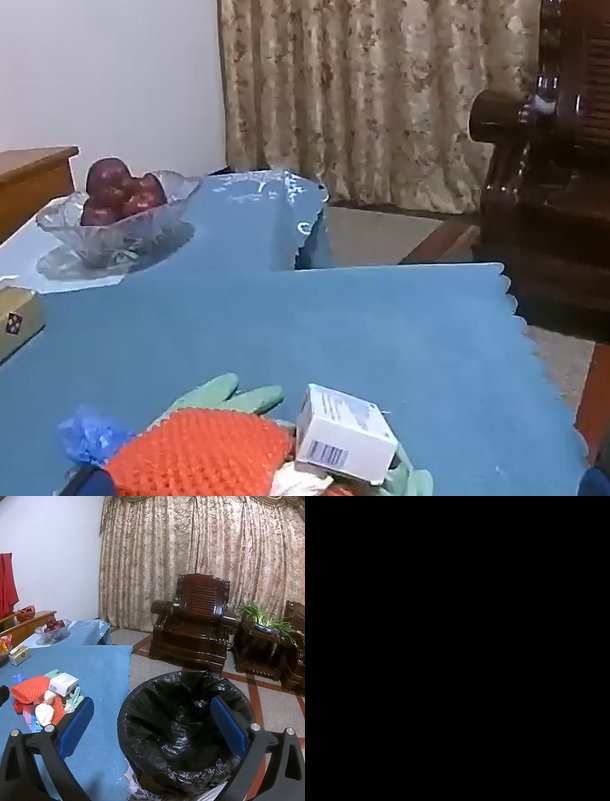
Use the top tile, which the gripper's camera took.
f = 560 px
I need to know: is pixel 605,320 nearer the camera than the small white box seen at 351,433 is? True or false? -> false
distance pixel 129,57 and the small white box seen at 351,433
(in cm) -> roughly 221.8 cm
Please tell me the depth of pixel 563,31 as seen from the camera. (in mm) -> roughly 1669 mm
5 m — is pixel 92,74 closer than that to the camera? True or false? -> true
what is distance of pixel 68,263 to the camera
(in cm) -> roughly 84.9 cm
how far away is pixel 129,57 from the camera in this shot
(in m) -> roughly 2.176 m
